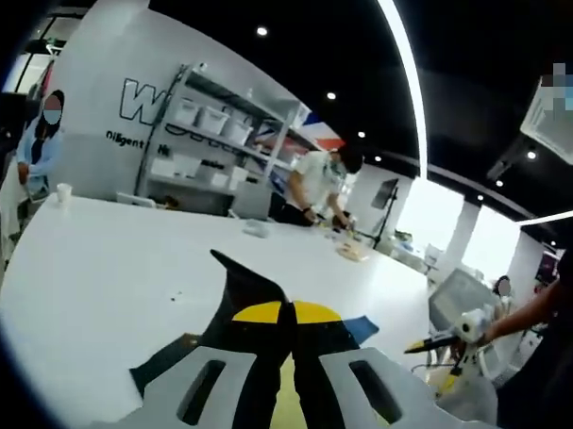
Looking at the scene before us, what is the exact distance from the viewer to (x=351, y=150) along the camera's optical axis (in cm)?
159.0

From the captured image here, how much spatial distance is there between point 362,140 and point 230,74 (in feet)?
13.382

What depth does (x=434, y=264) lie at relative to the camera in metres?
4.147

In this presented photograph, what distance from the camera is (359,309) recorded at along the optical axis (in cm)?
63.5

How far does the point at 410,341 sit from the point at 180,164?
240.9 centimetres

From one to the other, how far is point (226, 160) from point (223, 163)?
64mm

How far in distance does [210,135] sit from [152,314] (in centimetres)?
191.1

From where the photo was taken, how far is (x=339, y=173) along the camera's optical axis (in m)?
1.685

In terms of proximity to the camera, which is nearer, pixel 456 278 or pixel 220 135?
pixel 456 278

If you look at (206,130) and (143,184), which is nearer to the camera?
(143,184)

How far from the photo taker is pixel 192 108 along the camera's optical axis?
1647 mm

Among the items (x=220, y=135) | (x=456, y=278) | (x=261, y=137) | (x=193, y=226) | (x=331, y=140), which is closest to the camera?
(x=193, y=226)

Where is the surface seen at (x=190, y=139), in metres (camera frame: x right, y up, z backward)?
(-1.258, 0.972, -2.261)

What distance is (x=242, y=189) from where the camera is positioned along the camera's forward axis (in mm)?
2213

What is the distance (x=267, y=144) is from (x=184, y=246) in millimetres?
2539

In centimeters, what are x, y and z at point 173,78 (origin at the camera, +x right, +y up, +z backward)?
(-138.9, 163.0, -172.0)

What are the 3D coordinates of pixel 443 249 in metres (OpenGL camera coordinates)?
(4.306, -0.993, -4.224)

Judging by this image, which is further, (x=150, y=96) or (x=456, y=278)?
(x=150, y=96)

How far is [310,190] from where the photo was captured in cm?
168.8

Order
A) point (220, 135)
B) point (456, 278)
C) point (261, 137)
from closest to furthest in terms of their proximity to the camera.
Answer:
point (456, 278)
point (220, 135)
point (261, 137)

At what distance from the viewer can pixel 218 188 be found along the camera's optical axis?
2230 mm

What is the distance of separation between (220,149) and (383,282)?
8.503 feet

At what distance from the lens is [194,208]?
102.56 inches
